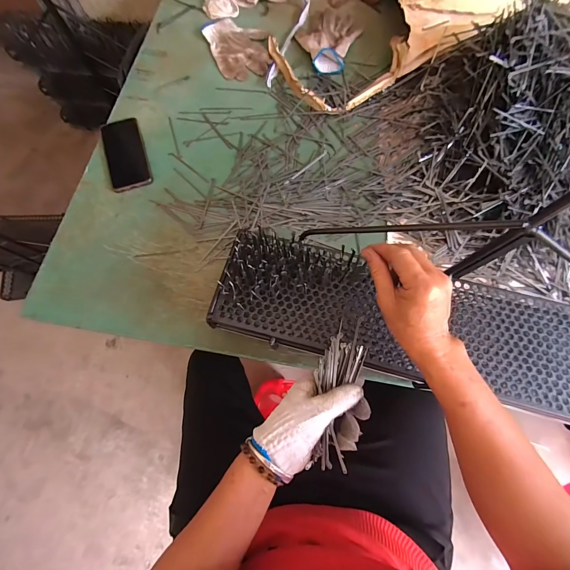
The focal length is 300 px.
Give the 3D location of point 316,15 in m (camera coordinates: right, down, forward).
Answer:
(0.075, -0.635, 0.706)

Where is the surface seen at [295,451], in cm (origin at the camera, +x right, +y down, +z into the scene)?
(1.1, 16.9, 30.5)

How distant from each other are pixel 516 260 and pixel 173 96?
74.1cm

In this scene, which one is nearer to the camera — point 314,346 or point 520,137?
point 314,346

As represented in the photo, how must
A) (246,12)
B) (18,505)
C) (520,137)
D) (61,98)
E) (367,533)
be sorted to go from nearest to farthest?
(367,533), (520,137), (246,12), (18,505), (61,98)

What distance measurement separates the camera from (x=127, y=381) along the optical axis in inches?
42.06

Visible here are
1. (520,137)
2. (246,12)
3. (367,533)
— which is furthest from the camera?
(246,12)

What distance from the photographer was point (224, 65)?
668 millimetres

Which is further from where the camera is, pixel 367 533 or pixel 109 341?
pixel 109 341

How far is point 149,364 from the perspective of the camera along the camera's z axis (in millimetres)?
1079

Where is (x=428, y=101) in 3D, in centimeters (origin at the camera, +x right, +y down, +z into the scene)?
(29.5, -37.7, 61.6)

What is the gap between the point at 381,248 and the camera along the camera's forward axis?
312 millimetres

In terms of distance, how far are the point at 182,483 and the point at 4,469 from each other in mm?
922

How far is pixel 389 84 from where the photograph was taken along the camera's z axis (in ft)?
2.020

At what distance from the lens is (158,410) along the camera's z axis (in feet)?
3.332

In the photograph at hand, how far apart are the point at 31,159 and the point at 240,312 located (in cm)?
167.5

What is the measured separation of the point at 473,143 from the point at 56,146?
1775 millimetres

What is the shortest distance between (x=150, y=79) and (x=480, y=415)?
0.837 meters

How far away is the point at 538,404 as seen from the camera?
0.360 meters

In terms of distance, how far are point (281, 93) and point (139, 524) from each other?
4.130ft

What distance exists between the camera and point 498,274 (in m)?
0.500

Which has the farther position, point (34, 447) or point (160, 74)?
point (34, 447)

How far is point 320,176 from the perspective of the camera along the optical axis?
572 millimetres
